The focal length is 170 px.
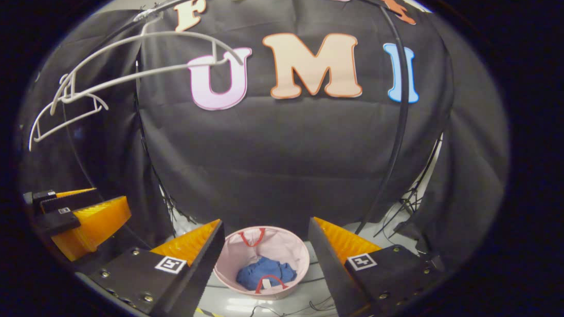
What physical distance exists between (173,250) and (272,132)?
23.81 inches

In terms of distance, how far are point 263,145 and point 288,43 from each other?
1.572 feet

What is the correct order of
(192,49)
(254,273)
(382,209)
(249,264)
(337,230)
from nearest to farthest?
(337,230)
(192,49)
(254,273)
(249,264)
(382,209)

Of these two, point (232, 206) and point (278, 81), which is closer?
point (278, 81)

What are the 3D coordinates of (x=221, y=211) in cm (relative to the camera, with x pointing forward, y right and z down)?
(90.6, -36.4, 37.5)

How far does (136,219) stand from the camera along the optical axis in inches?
23.40

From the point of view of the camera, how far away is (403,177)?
68.8 cm

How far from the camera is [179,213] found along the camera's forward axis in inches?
45.20

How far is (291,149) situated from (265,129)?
14.3 cm

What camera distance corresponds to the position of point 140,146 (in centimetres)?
63.1

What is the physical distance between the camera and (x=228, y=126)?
0.65 metres

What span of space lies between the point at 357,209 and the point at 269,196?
19.82 inches

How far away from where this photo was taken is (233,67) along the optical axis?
54.7 cm

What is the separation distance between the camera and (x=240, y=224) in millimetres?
948

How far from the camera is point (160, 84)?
556mm

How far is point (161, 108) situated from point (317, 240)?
2.852ft

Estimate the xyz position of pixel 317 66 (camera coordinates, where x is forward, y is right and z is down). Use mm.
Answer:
(503, 140, -382)

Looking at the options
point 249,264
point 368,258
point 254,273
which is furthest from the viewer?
point 249,264

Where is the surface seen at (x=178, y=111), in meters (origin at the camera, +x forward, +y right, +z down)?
(0.622, -0.478, -0.252)

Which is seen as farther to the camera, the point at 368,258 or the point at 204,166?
the point at 204,166

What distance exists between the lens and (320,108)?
58.8 centimetres

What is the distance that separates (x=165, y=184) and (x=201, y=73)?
31.09 inches
